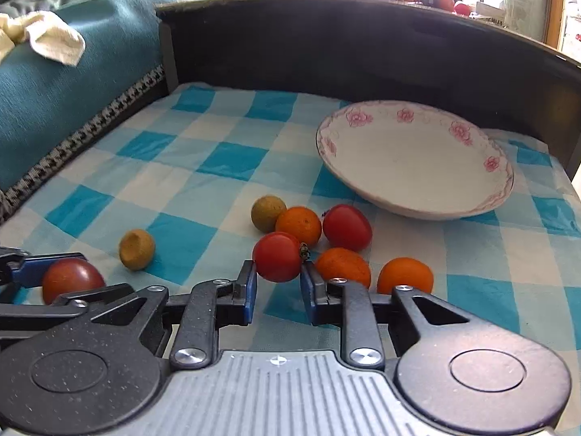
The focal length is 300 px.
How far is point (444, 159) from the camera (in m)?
0.259
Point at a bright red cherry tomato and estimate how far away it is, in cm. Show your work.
Pixel: (278, 256)
Opposite edges: (272, 233), (281, 282)
Span in the image = sqrt((281 - 272)^2 + (282 - 233)^2) = 50 px
True span: about 2.3 cm
Depth = focal length * true span / span in the image = 300 * 2.3 / 50 = 13.8 cm
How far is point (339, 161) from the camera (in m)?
0.251
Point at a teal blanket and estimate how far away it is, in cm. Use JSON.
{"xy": [57, 81], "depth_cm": 24.8}
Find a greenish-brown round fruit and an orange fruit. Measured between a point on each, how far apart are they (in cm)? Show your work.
Greenish-brown round fruit: pixel (269, 213), depth: about 20.8 cm
Orange fruit: pixel (299, 226), depth: about 19.0 cm
Gap in the image plane: about 2.1 cm
Depth gap = 20.8 - 19.0 = 1.8 cm
Distance = sqrt(gap in the image plane^2 + depth gap^2) = sqrt(2.1^2 + 1.8^2) = 2.8 cm
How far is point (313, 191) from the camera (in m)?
0.249
